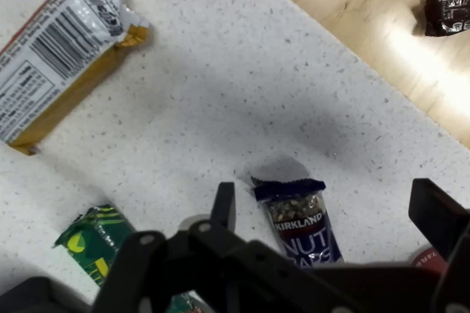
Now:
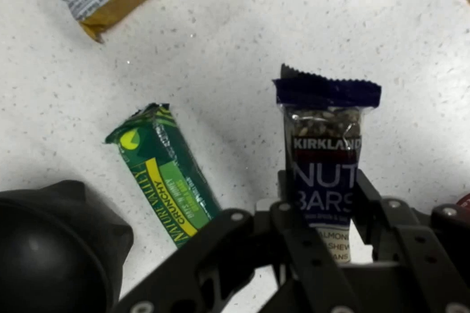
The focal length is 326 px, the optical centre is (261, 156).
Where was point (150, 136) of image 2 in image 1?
[94, 238]
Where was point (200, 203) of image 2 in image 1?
hidden
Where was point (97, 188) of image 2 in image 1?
[62, 281]
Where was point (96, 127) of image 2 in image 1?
[49, 226]
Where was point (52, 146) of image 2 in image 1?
[12, 248]
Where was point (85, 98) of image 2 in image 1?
[33, 202]
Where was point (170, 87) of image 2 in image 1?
[111, 184]
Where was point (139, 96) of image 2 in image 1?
[84, 195]
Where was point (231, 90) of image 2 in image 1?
[169, 180]
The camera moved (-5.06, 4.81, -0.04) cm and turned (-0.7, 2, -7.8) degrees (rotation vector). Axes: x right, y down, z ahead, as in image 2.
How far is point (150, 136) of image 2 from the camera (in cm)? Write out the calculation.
Same point in image 1: (94, 238)
Lens distortion: small
Without the rotation = (94, 238) rotated by (0.7, -2, 7.8) degrees = (70, 211)
Parallax in x = 70 − 150 = -80 px
Pixels from centre = 70 − 261 = -191 px
Depth = (focal length × move right − pixels from centre × move ahead) / parallax = (326 × (-5.06) − (-191) × (-0.04)) / (-80) = (-1649.56 − 7.64) / (-80) = -1657.2 / (-80) = 20.7 cm
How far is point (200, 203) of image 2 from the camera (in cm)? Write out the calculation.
Same point in image 1: hidden, so can't triangulate
Estimated depth ≈ 22.3 cm
